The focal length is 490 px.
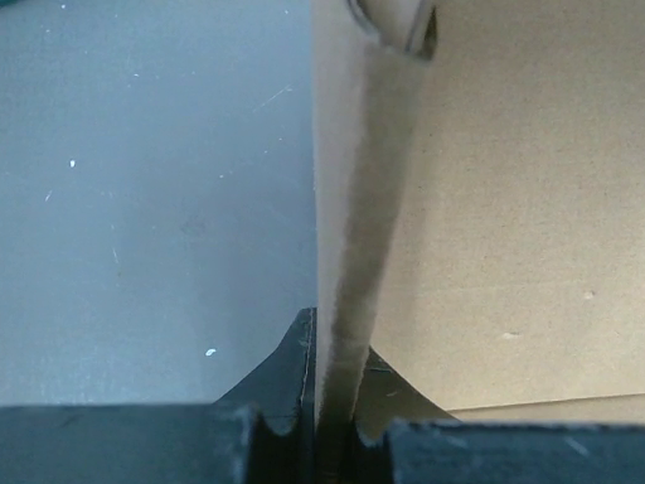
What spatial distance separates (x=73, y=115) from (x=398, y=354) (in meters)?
0.183

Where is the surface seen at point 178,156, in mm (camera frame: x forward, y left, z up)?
(226, 66, 39)

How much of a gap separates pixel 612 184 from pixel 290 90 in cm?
15.5

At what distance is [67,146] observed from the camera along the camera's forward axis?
22.5cm

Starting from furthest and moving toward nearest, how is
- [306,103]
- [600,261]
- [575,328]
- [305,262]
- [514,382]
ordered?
[306,103] > [305,262] > [514,382] > [575,328] > [600,261]

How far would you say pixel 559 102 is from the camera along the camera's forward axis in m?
0.111

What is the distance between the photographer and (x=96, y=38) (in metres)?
0.240

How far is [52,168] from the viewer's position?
22.2 cm

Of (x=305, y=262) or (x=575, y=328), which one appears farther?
(x=305, y=262)

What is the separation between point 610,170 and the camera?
12.5 centimetres

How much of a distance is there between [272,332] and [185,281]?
43 millimetres

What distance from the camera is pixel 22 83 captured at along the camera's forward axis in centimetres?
23.2

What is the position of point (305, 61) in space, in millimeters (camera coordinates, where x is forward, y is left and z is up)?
(242, 8, 88)

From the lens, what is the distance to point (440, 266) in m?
0.143

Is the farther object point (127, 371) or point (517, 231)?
point (127, 371)

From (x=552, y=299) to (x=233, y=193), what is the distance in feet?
0.452

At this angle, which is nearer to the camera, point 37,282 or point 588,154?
point 588,154

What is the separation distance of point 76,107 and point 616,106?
0.219 metres

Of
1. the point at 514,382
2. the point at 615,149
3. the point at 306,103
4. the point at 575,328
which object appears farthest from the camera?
the point at 306,103

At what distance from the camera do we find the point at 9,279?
20.8 cm

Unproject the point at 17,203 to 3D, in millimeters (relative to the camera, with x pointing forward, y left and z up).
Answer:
(217, 135, 17)

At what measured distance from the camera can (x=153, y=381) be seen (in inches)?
7.88

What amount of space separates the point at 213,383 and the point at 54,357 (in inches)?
2.62
